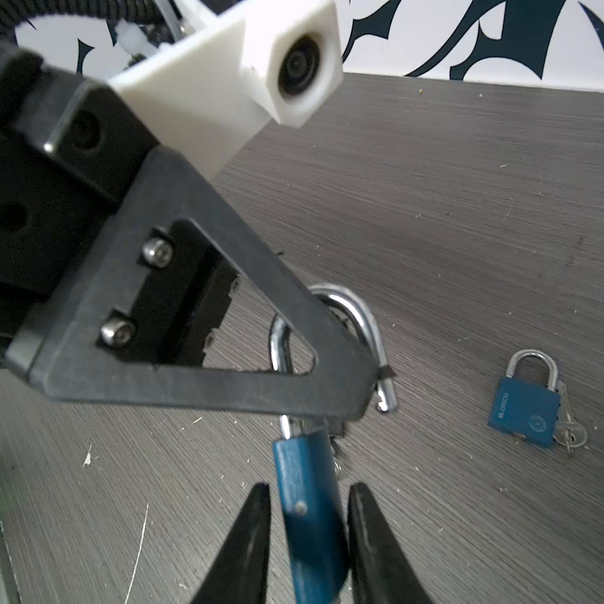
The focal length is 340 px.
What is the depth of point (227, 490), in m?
0.28
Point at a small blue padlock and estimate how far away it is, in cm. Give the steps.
Position in the image: (525, 403)
Edges: (519, 435), (543, 352)
Span in the image = √((543 − 519)² + (435 − 352)²) = 86 px
Real span ≈ 6.3 cm
Distance = focal length × real span ÷ span in the image = 340 × 6.3 ÷ 86 = 24.9 cm
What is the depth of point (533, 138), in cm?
36.2
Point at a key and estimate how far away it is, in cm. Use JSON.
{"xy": [569, 431], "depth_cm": 22.5}
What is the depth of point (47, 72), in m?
0.07
